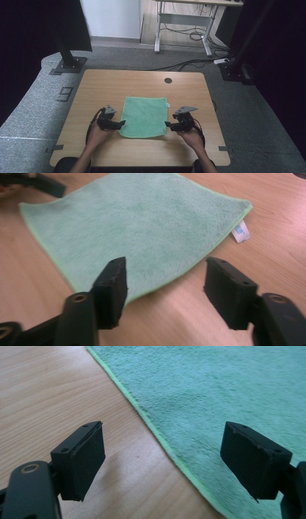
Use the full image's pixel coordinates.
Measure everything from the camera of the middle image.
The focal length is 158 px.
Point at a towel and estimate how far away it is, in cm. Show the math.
Pixel: (126, 227)
Edges: (52, 260), (238, 199)
Apparent size = sqrt((238 - 52)^2 + (260 - 199)^2) = 196 px
Actual size: about 28.5 cm
Depth = focal length * actual size / apparent size = 158 * 28.5 / 196 = 23.0 cm
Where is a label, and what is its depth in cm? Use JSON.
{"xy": [241, 231], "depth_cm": 21.0}
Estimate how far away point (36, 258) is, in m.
0.21
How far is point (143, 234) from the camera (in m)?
0.22
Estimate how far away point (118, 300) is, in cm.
7.9
